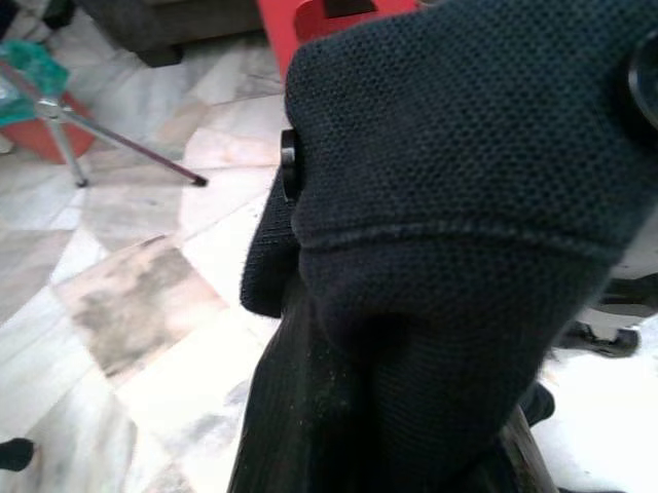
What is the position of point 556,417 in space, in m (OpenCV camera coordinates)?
(0.385, 0.297, 0.702)

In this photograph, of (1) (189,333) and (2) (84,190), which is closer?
(1) (189,333)

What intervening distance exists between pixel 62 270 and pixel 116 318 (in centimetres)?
25.5

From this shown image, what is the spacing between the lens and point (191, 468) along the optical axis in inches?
31.80

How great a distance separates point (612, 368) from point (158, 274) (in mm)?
979

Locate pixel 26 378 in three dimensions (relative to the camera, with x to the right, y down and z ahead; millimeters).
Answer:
(-737, 324, 989)

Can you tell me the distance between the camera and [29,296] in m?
1.096

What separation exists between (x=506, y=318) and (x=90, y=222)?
130.3 cm

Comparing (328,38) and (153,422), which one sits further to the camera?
(153,422)

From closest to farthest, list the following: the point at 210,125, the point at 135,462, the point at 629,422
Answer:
1. the point at 629,422
2. the point at 135,462
3. the point at 210,125

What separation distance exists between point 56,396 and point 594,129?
1.179m

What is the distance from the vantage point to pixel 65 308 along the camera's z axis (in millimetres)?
1048

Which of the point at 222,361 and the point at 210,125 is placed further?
the point at 210,125

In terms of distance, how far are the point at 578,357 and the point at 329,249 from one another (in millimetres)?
829

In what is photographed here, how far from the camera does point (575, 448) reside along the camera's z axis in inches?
26.73

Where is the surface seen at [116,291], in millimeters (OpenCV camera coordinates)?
(-540, 117, 1033)

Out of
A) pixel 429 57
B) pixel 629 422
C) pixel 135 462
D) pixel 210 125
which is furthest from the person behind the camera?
pixel 210 125

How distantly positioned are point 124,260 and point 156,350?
27.7 cm

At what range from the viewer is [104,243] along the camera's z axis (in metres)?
1.109

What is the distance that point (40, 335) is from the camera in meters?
1.033

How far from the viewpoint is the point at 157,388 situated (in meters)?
0.896

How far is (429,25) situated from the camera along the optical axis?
0.053 m

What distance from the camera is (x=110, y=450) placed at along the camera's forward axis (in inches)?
34.00
